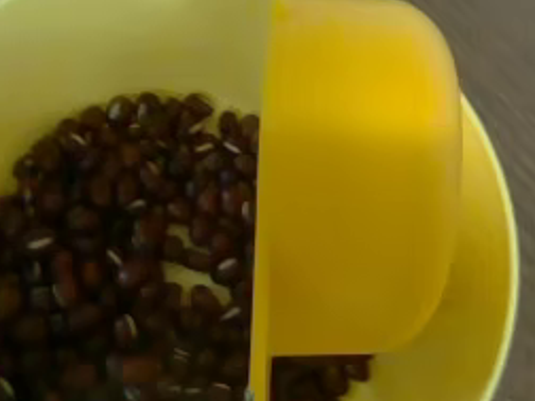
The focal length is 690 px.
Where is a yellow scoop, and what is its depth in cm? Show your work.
Position in the image: (357, 172)
Endpoints: (257, 208), (456, 216)
Span in the image = sqrt((456 - 257)^2 + (216 - 208)^2) = 199 px
Actual span: about 3.2 cm
Distance = focal length * actual span / span in the image = 690 * 3.2 / 199 = 11.1 cm
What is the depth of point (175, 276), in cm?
15.9
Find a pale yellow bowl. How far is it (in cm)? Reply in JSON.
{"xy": [136, 22], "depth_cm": 15.0}
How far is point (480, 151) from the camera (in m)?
0.138
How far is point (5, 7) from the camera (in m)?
0.131
